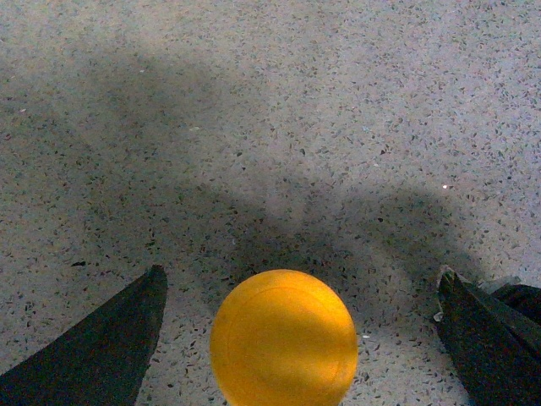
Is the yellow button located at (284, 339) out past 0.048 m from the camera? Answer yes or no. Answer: yes
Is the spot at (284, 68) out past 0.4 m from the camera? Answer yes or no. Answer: no
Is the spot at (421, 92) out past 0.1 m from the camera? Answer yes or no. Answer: yes
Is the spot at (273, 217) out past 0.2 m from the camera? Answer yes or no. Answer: no
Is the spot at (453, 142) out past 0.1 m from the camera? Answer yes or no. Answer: yes
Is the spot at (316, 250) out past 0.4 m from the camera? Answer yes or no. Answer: no
